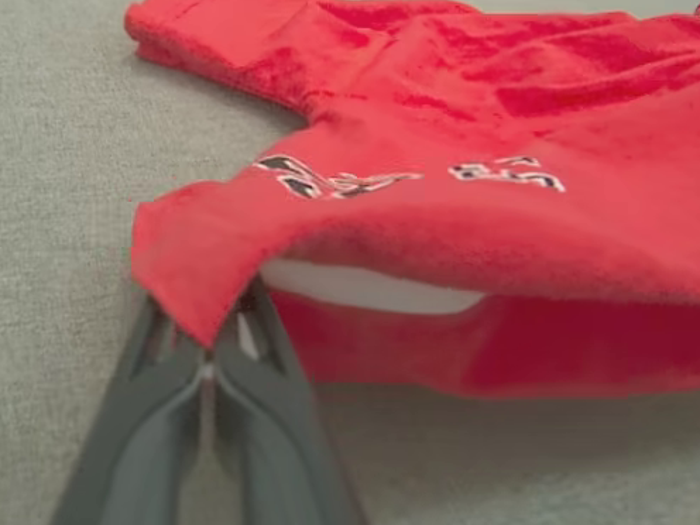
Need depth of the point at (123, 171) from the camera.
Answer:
~24.2 centimetres
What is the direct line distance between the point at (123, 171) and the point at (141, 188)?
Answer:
~1.1 centimetres
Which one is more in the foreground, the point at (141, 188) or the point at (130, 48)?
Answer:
the point at (141, 188)
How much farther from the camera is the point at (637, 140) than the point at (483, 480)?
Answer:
~3.7 centimetres
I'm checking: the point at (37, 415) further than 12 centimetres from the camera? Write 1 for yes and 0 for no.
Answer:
1
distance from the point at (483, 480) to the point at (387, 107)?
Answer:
~14.3 centimetres
